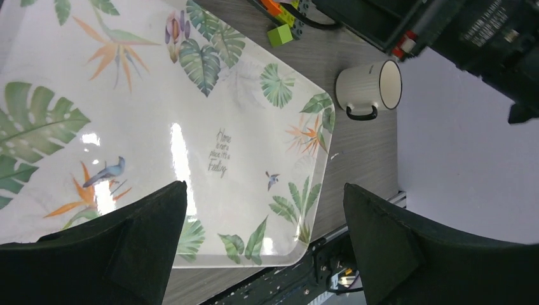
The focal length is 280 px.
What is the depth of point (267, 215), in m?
0.432
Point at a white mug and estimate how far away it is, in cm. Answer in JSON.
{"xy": [368, 89], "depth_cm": 48.0}
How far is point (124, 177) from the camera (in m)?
0.293
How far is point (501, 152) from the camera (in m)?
0.591
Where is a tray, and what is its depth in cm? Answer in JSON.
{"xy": [191, 127], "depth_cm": 33.9}
